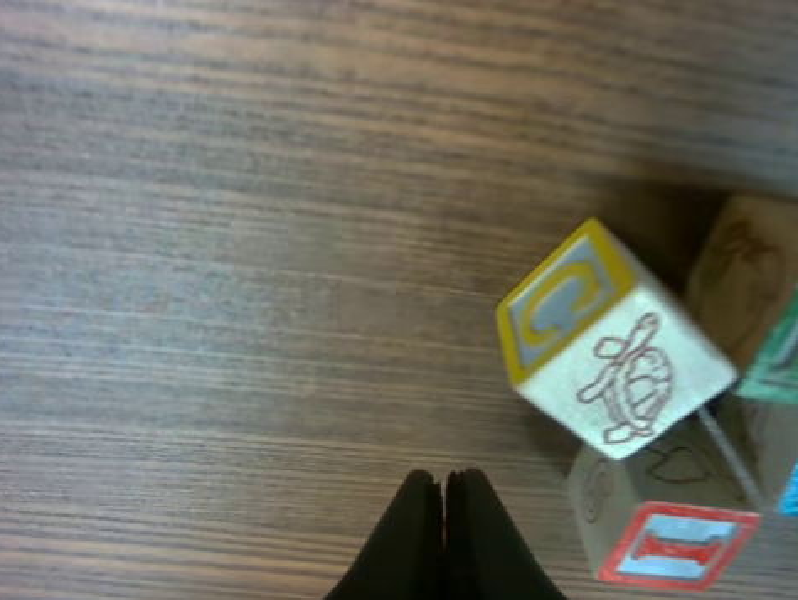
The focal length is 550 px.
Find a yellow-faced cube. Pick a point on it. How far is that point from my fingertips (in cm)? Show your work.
Where the fingertips would meet: pixel (445, 498), depth ≈ 9.5 cm
Yellow-faced cube: pixel (615, 364), depth ≈ 9.6 cm
Ahead = object depth - fingertip depth = 9.6 - 9.5 = 0.1 cm
Right of the fingertips ≈ 3.0 cm
Down from the fingertips ≈ -2.3 cm
Distance = √(ahead² + right² + down²) = √(0.1² + 3.0² + (-2.3)²) = 3.8 cm
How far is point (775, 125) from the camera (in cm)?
10.6
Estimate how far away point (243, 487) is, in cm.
15.3
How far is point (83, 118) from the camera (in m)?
0.10
